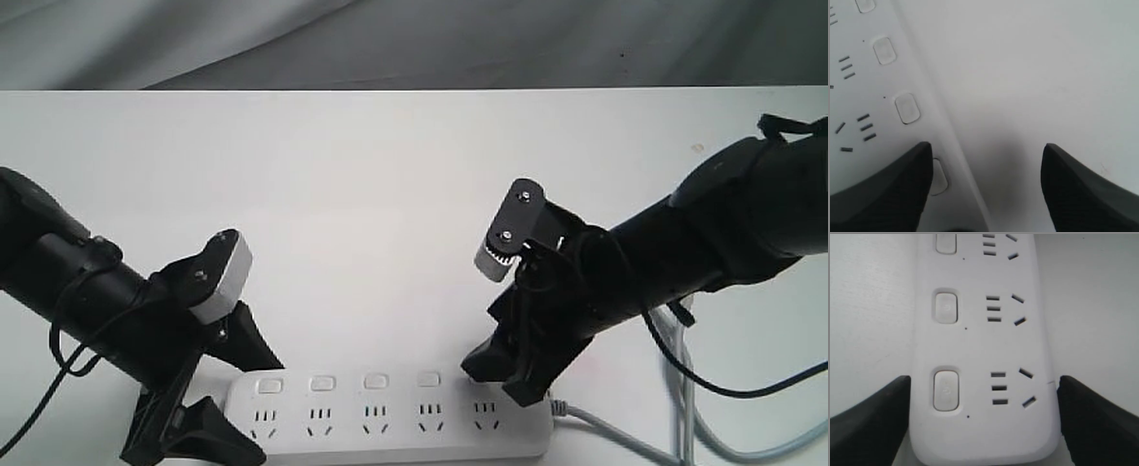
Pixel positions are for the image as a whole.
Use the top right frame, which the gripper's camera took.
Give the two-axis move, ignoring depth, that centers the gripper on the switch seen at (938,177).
left: 2.6cm / down: 0.7cm
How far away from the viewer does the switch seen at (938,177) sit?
around 12.9cm
